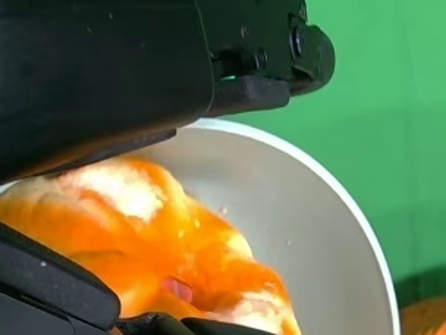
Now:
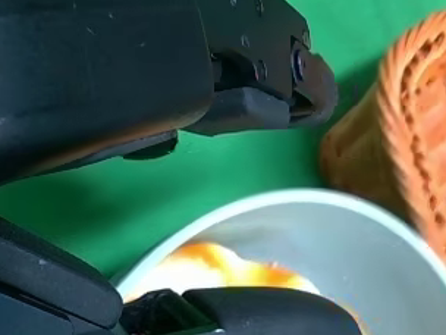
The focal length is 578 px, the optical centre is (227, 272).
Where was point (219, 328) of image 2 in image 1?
moved
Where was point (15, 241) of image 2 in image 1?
on the gripper
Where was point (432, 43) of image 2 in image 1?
out of view
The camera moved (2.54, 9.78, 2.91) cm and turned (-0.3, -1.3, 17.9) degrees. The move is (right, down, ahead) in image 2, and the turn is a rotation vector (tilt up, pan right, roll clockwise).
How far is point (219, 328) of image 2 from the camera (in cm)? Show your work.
Same point in image 1: it moved, so can't triangulate
Depth ≈ 12.0 cm
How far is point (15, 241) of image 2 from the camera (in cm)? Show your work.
Same point in image 1: it moves with the camera, so can't triangulate
Depth ≈ 10.0 cm
